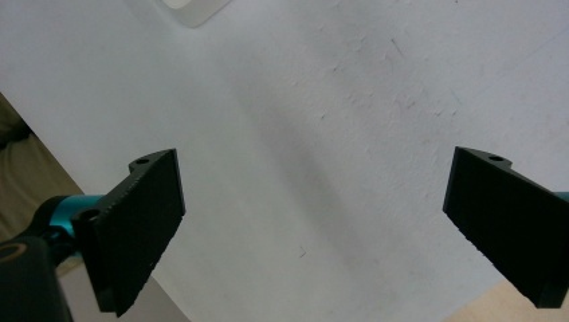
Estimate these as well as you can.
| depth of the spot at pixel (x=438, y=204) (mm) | 204 |
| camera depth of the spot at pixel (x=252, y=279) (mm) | 211 |
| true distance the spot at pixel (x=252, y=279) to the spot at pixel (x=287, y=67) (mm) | 152 |
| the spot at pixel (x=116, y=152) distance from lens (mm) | 204 |
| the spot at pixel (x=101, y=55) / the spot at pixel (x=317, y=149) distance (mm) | 162 |
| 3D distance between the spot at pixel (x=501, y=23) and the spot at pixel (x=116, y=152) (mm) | 276 |
